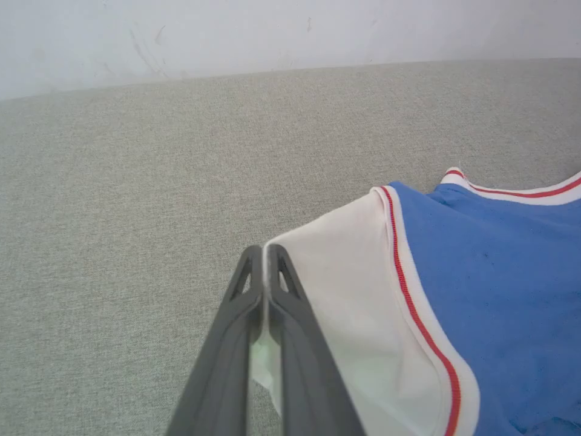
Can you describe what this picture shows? Dark gripper fingers are at the edge of a blue and white garment with red-striped trim, lying on a plain grey surface with a pale strip behind it.
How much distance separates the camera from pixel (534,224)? 213 mm
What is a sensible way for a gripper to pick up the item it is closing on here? Pinch a fold of the fabric firmly and lift slowly so it doesn't slip or snag.
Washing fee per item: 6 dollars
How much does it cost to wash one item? 6 dollars
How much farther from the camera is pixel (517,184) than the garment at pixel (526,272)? 65 mm
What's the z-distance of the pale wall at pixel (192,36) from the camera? 451 mm
